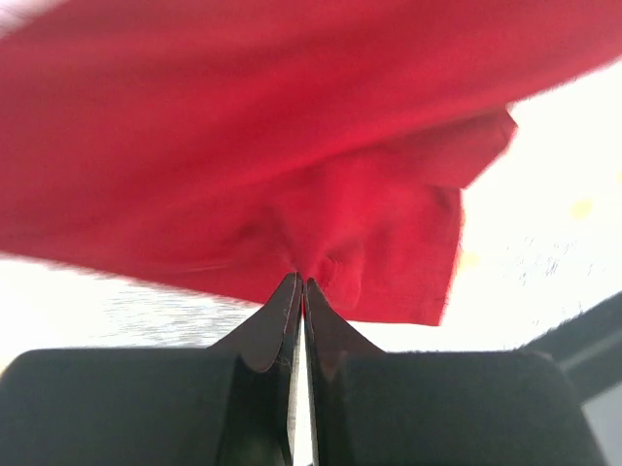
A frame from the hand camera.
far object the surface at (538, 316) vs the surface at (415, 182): surface at (538, 316)
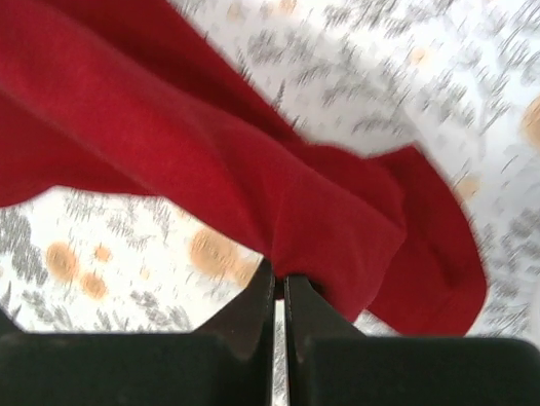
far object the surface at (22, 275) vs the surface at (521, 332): surface at (22, 275)
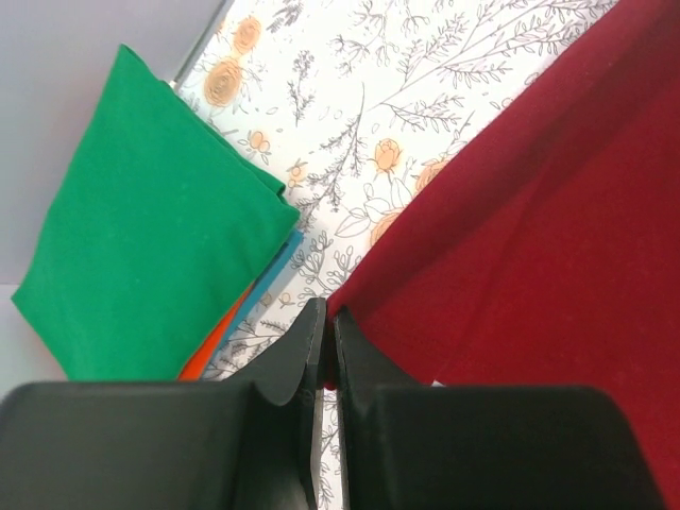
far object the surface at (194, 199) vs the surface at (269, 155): surface at (269, 155)
